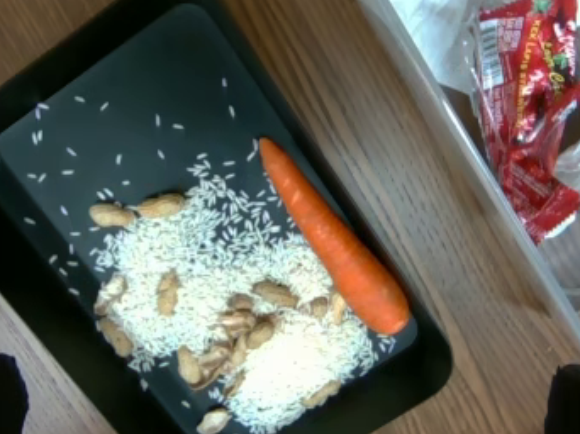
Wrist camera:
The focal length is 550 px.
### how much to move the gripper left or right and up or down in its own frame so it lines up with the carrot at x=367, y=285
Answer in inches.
In the tool frame, pointing the fingers straight at the carrot at x=367, y=285 calls for a shift of 1.8 inches right and 4.4 inches down.

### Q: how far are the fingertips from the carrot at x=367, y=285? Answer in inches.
The fingertips are 8.7 inches from the carrot at x=367, y=285.

